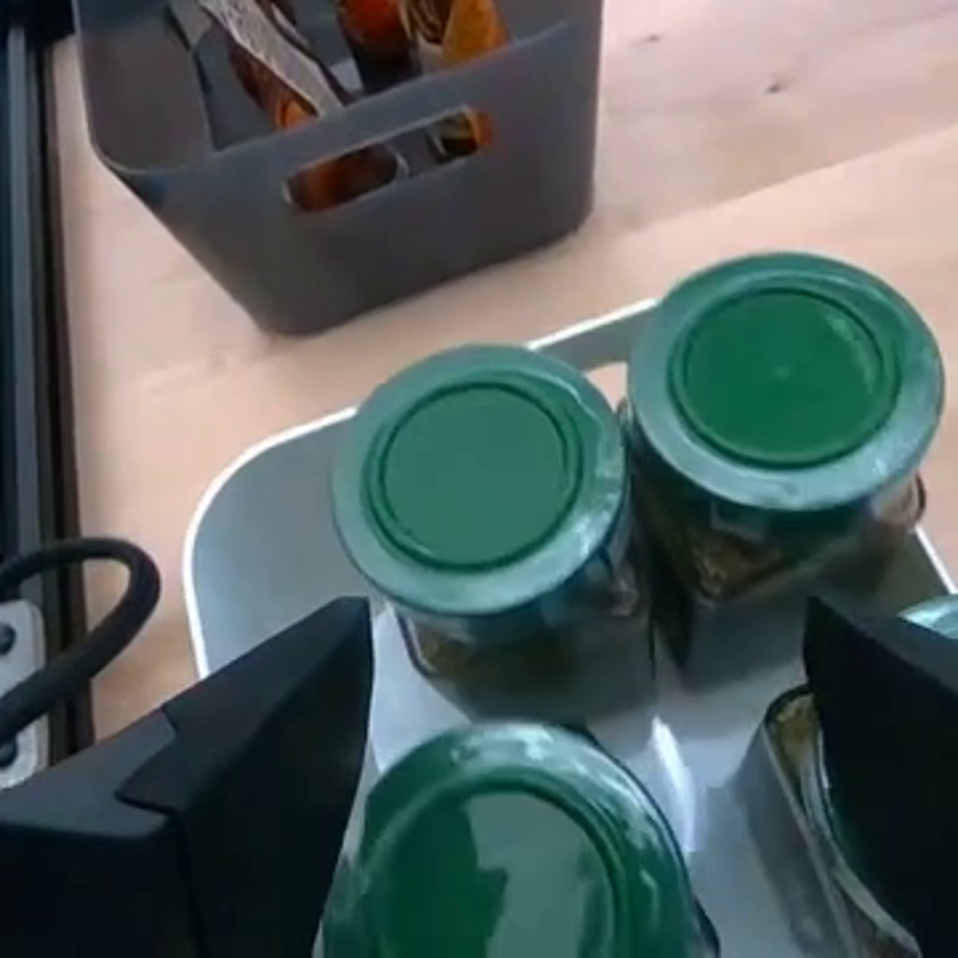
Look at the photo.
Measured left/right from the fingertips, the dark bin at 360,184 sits 1.9 inches to the left.
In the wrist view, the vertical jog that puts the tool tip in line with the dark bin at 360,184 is 2.1 inches up.
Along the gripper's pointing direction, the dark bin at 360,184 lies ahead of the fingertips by 6.1 inches.
